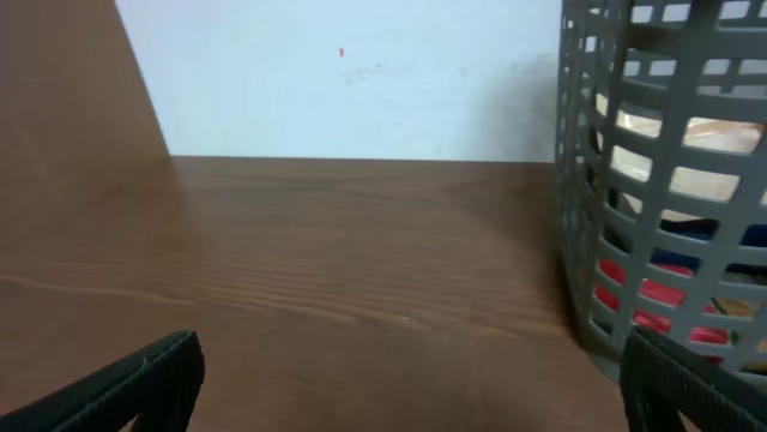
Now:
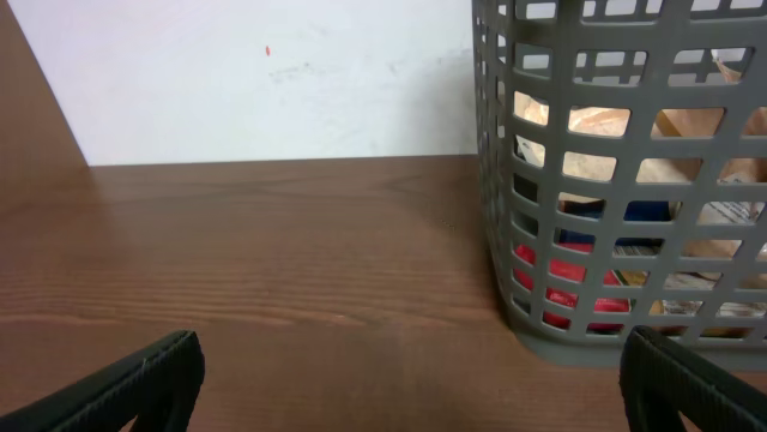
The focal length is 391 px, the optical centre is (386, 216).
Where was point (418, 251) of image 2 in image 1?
[484, 259]
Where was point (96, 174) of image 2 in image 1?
[177, 163]
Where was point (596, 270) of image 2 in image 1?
[697, 296]
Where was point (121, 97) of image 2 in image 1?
[204, 93]
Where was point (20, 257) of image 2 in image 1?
[114, 236]
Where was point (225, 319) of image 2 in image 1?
[293, 311]
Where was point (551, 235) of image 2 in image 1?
[648, 255]
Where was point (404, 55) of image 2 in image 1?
[477, 59]
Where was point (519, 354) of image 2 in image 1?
[593, 376]
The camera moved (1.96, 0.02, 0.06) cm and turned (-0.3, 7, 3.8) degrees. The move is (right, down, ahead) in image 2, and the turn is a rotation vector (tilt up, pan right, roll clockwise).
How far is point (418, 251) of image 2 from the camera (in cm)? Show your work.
Match in image 1: (484, 259)
Lens distortion: small
With the camera's turn undone = (484, 259) rotated by (0.3, -7, -3.8) degrees = (437, 251)
Disparity in x = 437 - 418 = 19 px
Pixels from centre = 437 - 386 = 51 px
Depth = (focal length * move right - pixels from centre * move ahead) / disparity = (391 * 1.96 - 51 * 0.06) / 19 = (766.36 - 3.06) / 19 = 763.3 / 19 = 40.2 cm
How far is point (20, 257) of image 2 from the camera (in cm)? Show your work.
Match in image 1: (114, 236)
Lens distortion: small
With the camera's turn undone = (114, 236) rotated by (0.3, -7, -3.8) degrees = (38, 257)
Disparity in x = 38 - 20 = 18 px
Pixels from centre = 38 - 386 = -348 px
Depth = (focal length * move right - pixels from centre * move ahead) / disparity = (391 * 1.96 - (-348) * 0.06) / 18 = (766.36 - (-20.88)) / 18 = 787.24 / 18 = 43.7 cm
